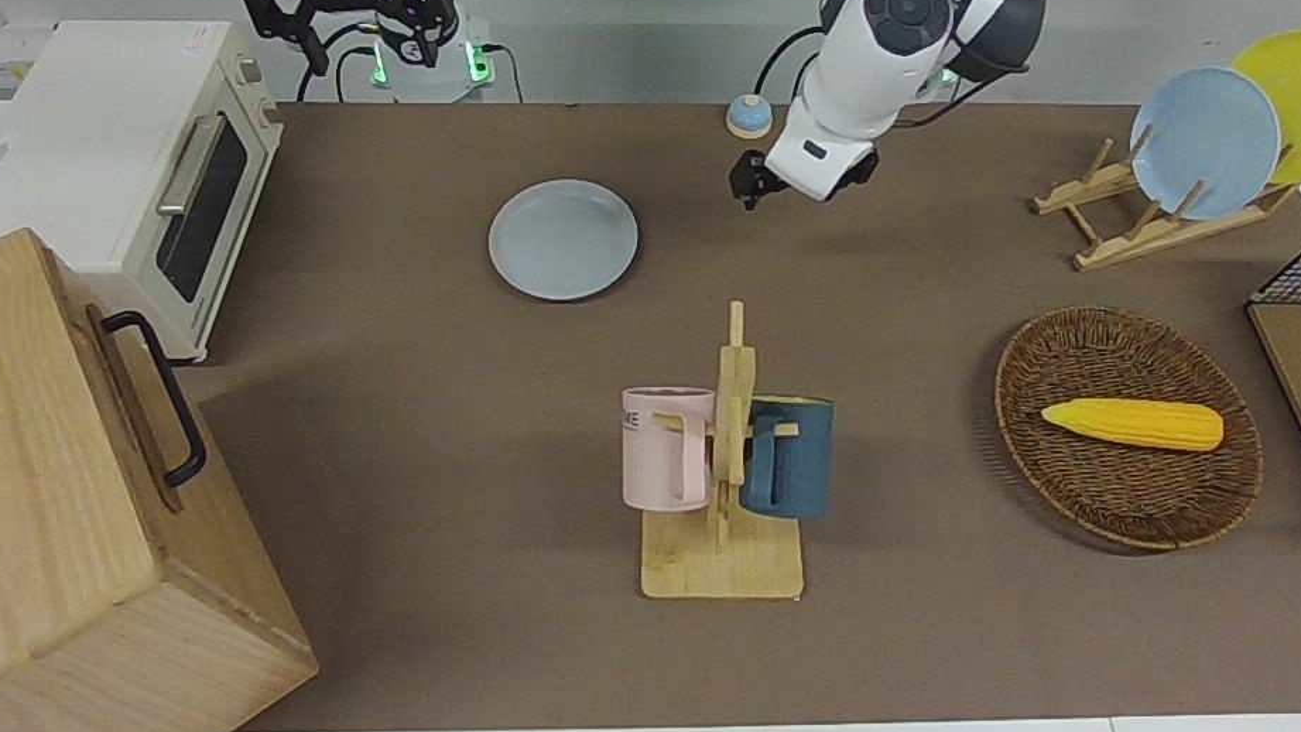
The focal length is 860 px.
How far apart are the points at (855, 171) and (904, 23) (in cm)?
29.9
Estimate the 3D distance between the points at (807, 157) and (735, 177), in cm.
15.4
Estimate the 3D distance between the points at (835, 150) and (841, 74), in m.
0.087
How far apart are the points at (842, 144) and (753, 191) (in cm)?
16.3
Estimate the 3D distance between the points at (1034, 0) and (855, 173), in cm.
27.3
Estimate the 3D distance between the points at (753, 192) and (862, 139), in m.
0.176
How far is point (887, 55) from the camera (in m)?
0.663
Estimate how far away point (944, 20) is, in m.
0.659
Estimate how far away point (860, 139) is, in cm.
76.6
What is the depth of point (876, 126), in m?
0.753
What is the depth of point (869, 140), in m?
0.773
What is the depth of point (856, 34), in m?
0.667
